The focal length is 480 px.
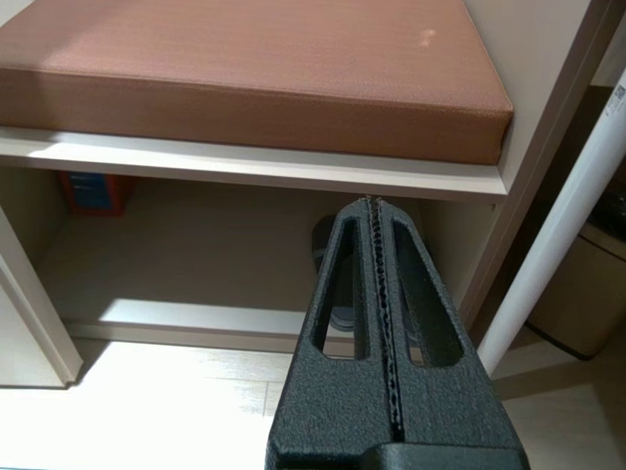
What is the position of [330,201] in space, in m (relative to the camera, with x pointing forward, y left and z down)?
(1.082, -0.040, -0.074)

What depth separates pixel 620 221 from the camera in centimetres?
76.2

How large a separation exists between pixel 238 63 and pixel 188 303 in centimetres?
45.9

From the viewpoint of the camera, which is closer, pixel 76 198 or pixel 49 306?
pixel 49 306

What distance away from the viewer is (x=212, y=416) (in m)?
0.803

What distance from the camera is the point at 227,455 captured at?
2.493 ft

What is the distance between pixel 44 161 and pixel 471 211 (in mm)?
593

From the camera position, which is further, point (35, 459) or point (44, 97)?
point (35, 459)

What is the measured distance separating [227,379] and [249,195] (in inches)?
16.41

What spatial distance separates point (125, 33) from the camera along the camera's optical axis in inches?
25.22

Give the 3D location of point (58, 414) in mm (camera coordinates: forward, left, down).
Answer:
(789, 417, 295)

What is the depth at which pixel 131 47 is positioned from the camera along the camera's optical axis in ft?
2.025

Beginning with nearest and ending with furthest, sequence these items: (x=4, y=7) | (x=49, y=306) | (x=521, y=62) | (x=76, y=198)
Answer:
(x=521, y=62) < (x=49, y=306) < (x=4, y=7) < (x=76, y=198)

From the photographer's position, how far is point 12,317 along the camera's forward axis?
2.231 ft

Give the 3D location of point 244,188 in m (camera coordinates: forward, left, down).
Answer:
(1.093, 0.153, -0.103)

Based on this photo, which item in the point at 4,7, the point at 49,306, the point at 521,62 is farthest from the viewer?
the point at 4,7

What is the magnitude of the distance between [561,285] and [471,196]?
374 mm

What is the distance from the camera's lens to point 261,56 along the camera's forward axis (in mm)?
623

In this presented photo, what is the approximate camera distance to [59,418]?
0.785 m

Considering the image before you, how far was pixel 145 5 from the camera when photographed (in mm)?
706

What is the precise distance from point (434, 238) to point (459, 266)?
15.8 centimetres

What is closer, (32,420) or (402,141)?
(402,141)

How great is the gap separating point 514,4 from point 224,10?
40.3 centimetres
